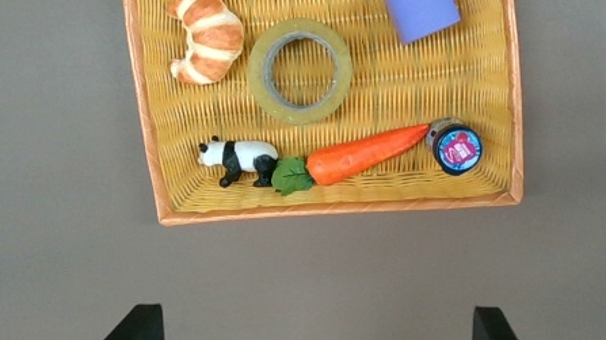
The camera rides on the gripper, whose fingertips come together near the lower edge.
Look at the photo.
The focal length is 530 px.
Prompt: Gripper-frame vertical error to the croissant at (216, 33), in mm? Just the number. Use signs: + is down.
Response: -140

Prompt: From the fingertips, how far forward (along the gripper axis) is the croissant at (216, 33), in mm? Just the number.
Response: 397

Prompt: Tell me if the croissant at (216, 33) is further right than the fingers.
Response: no

